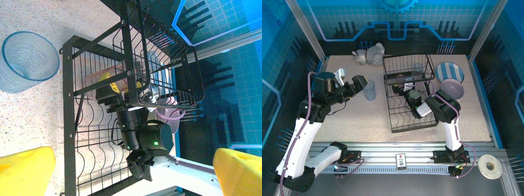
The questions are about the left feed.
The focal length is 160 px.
How far to the side of the end effector does the dish rack near (66,123) lie? (Unit: cm) Format: JSON Use signs: + is right.
Answer: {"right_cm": -15.8}
From the tips of the fingers, how far forward along the approach axis is the dish rack near (66,123)? (Unit: cm) Format: JSON
Answer: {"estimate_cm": 23.6}
